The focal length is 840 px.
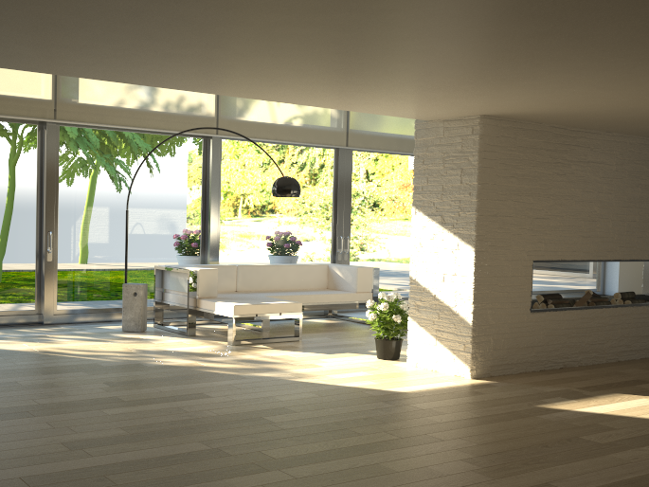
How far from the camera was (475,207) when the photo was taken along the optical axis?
6.27 meters

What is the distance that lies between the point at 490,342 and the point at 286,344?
2.10 meters

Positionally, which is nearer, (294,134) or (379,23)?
(379,23)

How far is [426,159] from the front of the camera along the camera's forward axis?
6674 mm

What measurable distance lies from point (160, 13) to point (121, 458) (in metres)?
2.03

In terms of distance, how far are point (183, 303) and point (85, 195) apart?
1.62 m

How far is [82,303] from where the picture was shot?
8754mm

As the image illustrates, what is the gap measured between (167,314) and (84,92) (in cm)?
256

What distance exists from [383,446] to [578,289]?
410 inches

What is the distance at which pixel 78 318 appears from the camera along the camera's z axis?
8.69m

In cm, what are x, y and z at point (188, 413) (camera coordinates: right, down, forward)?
(-80, 99, 485)

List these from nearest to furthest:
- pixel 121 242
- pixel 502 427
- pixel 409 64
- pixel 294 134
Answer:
1. pixel 409 64
2. pixel 502 427
3. pixel 121 242
4. pixel 294 134

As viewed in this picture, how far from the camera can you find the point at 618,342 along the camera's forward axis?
7375 millimetres

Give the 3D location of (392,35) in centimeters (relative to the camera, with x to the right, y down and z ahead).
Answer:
(29, -90, 369)

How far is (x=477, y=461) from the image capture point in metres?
4.08

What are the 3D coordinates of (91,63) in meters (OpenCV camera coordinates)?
(-1.25, -0.97, 4.46)

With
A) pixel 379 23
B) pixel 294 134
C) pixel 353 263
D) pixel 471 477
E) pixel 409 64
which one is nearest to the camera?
pixel 379 23

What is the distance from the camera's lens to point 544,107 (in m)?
5.80

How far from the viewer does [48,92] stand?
8.31 metres

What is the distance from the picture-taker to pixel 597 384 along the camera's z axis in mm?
6275

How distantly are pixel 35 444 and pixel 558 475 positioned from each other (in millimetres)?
2506

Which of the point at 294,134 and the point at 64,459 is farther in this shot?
the point at 294,134

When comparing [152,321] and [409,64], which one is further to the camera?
[152,321]
